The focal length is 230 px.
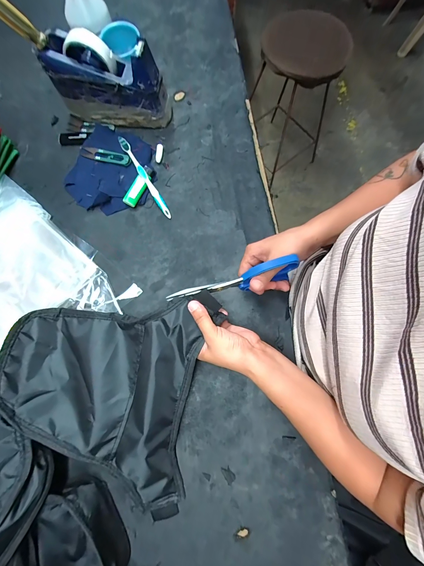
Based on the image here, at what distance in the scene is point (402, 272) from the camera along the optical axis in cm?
19.3

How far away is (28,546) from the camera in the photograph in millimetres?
294

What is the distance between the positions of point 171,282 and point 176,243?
7.1 cm

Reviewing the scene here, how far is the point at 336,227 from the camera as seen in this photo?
1.011 ft

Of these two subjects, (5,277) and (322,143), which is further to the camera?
(322,143)

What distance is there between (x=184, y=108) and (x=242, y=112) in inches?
4.78

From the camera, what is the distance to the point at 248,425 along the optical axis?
1.148 ft

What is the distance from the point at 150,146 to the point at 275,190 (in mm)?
1051

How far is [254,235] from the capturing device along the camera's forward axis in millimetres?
417

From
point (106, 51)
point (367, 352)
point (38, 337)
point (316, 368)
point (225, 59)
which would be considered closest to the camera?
point (367, 352)

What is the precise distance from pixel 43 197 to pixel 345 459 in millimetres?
620

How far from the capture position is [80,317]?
1.139ft

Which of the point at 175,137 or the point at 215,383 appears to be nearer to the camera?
the point at 215,383

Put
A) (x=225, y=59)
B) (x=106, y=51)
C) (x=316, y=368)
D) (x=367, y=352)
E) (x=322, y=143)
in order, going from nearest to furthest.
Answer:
(x=367, y=352) → (x=316, y=368) → (x=106, y=51) → (x=225, y=59) → (x=322, y=143)

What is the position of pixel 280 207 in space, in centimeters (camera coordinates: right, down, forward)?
(39.0, -42.8, 132.0)

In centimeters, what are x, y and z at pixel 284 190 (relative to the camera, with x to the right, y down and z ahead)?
(41.9, -53.3, 134.4)

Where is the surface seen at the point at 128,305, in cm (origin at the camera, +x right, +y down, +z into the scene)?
(-14.1, 3.8, 39.3)

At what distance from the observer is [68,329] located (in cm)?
35.3

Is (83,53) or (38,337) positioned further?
(83,53)

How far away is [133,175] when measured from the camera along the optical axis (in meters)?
0.440

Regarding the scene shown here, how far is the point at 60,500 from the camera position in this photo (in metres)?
0.295

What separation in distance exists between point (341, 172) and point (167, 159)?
50.86 inches

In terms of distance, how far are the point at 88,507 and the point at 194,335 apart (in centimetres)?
25.6
